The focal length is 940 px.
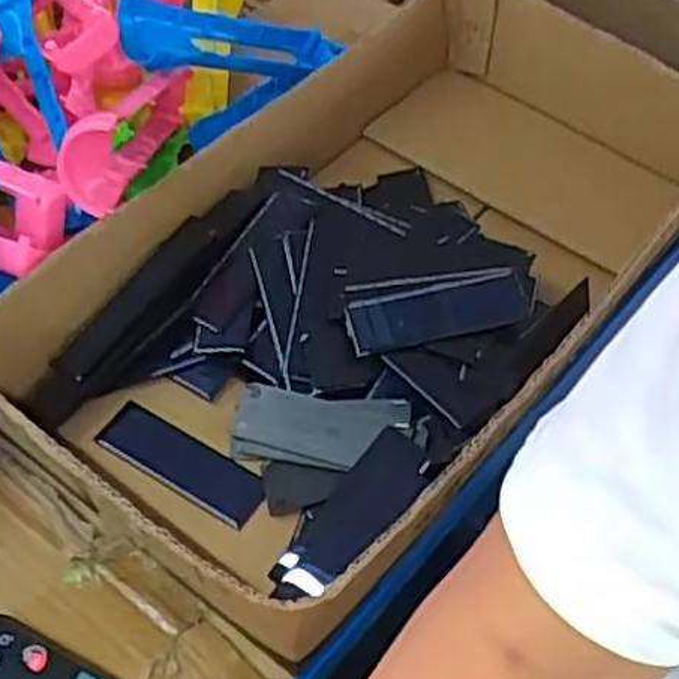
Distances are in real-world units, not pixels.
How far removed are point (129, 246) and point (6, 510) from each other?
0.152 m

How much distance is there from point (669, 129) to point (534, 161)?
0.093 m

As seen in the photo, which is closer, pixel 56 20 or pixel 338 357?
pixel 338 357

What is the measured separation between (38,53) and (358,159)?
207mm

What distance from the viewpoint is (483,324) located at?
1.579 feet

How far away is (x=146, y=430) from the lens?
0.489m

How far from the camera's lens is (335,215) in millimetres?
532

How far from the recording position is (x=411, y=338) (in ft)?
1.565

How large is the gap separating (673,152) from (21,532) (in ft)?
1.552

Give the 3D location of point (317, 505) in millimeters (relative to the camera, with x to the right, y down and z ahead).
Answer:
(-11, 81, 454)

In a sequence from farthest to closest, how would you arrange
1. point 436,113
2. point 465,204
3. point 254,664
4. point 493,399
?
point 436,113, point 465,204, point 493,399, point 254,664

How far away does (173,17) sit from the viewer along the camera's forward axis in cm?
58.9

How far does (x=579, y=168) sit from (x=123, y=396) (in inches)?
14.20

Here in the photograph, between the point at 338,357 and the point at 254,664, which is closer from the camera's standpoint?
the point at 254,664

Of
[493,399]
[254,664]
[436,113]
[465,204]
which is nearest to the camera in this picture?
[254,664]

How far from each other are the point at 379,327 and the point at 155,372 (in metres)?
0.123

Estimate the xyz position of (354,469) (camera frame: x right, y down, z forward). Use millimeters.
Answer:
(7, 63, 451)

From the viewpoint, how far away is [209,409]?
0.494m

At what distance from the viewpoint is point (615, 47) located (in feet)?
1.959

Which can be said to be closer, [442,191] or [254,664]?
[254,664]

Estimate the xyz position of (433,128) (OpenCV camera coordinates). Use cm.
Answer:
(6.6, -14.7, 66.2)

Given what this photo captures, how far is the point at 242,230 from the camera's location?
53.2 centimetres

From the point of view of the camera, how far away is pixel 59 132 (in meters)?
0.529
